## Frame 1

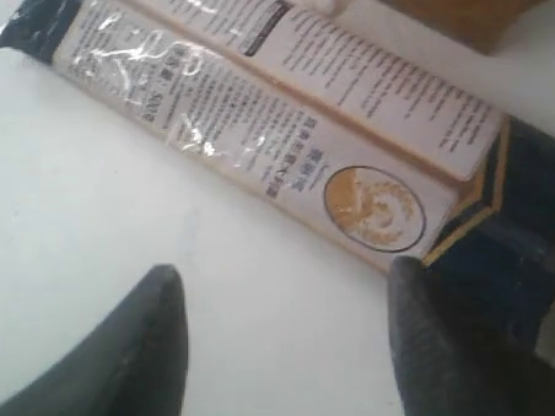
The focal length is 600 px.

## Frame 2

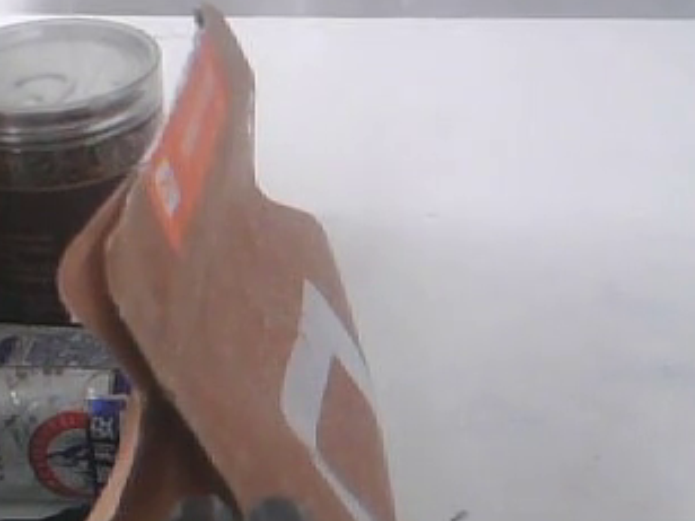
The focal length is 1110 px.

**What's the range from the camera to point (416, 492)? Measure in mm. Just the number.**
375

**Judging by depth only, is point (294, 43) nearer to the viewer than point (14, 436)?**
nope

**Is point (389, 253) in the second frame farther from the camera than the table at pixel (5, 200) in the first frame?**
yep

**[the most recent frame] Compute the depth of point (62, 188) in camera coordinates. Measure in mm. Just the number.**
344

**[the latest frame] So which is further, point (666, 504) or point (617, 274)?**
point (617, 274)

